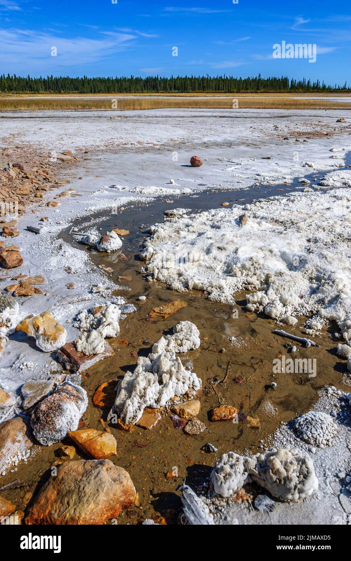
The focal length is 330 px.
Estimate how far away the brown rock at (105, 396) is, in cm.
356.1
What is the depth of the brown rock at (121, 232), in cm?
746.5
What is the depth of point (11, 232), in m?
7.055
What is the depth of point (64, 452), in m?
2.957
